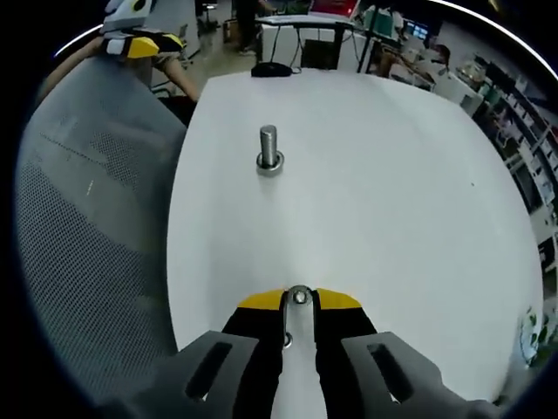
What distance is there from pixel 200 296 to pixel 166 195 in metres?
0.172

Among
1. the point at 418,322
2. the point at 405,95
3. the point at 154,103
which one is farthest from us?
the point at 405,95

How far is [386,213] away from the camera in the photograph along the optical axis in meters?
0.230

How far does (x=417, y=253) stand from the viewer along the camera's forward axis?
0.204m

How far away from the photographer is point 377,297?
7.07 inches

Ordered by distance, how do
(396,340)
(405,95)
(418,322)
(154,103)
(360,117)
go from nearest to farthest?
(396,340)
(418,322)
(154,103)
(360,117)
(405,95)

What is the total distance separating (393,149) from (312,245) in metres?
0.243

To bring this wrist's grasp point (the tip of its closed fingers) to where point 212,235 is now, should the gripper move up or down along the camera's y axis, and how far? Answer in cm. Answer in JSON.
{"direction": "up", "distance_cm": 2.5}

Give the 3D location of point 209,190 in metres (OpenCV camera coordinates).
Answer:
(-0.109, -0.026, 0.235)

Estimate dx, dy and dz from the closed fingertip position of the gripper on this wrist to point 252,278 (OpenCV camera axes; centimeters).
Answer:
(-5.1, 1.8, 5.9)

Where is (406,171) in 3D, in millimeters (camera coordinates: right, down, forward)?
(203, -66, 270)

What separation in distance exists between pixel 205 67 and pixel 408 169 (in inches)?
160.87

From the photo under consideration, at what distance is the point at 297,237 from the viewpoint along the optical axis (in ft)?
0.691

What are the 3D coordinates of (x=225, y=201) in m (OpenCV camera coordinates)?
(-0.083, -0.011, 0.228)

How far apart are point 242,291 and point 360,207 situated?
0.179m

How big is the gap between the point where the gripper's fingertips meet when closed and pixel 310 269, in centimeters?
6.8

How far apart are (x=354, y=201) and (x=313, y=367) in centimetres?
21.1

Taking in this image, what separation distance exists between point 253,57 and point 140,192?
158.34 inches

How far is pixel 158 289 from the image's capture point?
17.8 cm

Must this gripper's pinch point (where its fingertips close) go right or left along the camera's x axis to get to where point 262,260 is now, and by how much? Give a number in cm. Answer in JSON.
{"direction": "left", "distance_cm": 4.1}

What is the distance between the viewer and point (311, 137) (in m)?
0.290

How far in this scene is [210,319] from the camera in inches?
6.36

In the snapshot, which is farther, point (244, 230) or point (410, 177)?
point (410, 177)

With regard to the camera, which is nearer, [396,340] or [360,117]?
[396,340]

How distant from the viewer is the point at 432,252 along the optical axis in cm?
20.4

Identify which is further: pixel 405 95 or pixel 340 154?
pixel 405 95

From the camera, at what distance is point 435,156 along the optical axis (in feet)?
0.990
